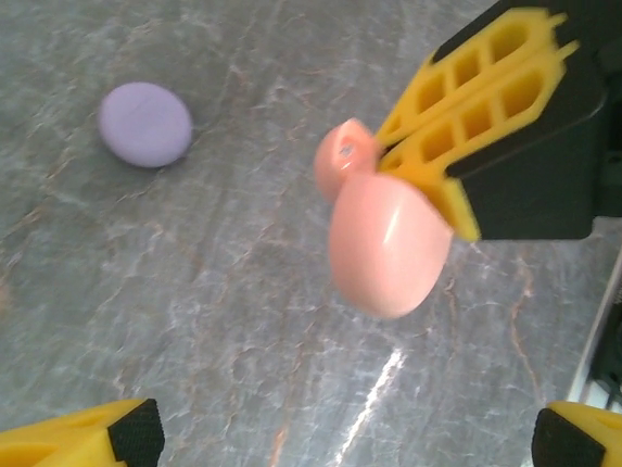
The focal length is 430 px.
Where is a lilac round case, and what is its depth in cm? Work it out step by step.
Pixel: (146, 124)
Edge pixels: (144, 83), (144, 166)
Size in pixels = 166 − 83 = 83 px
True size ≈ 4.9 cm
Distance = focal length × true size / size in pixels = 430 × 4.9 / 83 = 25.4 cm
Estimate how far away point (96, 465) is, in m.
0.070
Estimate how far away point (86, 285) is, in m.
0.230
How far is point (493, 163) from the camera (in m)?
0.101
